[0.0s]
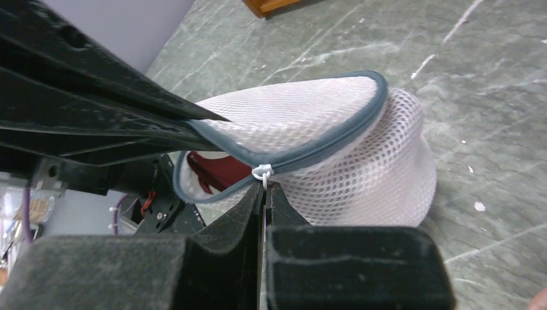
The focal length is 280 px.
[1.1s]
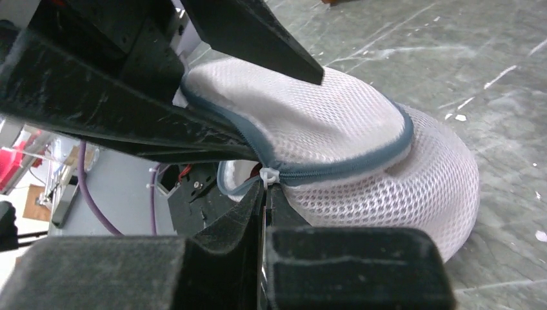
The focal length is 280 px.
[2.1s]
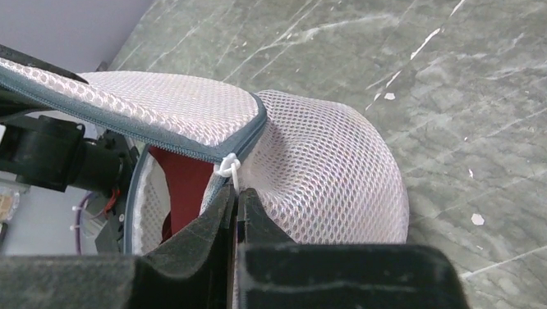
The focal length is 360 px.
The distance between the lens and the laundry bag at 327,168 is 7 inches.
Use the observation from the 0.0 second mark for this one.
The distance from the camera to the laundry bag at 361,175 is 6 inches.
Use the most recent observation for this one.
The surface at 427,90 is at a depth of 11 inches.
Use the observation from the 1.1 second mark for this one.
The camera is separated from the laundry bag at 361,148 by 6 inches.
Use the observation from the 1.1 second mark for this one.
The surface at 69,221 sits 27 inches from the camera.
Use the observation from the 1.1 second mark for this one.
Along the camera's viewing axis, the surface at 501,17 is 11 inches out.
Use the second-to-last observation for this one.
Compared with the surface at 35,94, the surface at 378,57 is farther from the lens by 11 inches.
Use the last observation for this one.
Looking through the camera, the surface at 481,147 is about 9 inches away.
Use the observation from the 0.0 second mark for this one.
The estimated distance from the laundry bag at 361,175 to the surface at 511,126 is 6 inches.
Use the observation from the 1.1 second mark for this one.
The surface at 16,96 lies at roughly 3 inches from the camera.
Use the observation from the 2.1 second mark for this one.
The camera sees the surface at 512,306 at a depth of 8 inches.
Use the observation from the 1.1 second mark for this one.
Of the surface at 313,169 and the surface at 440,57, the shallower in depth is the surface at 313,169.
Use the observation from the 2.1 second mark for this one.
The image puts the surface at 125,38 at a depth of 26 inches.
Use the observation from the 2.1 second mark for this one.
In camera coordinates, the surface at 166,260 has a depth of 3 inches.
